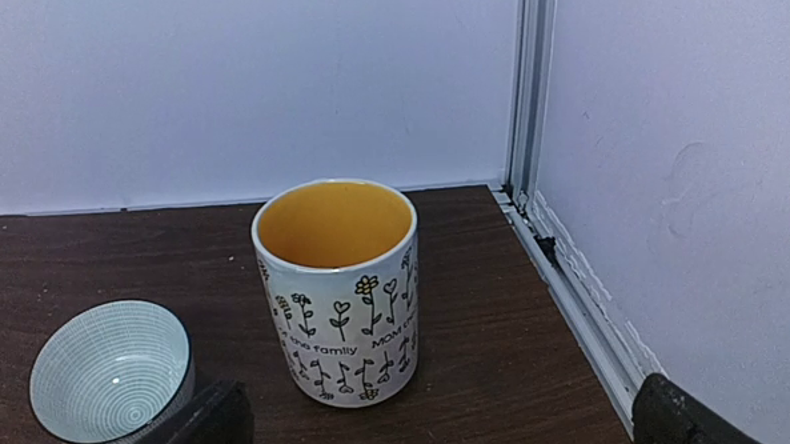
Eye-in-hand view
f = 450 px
[request] Forward gap along the approach axis between gripper tips and the mug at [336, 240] in inches?
[reply] Around 7 inches forward.
[request] To center the gripper on the mug, go left or right?
[reply] From what I can see, left.
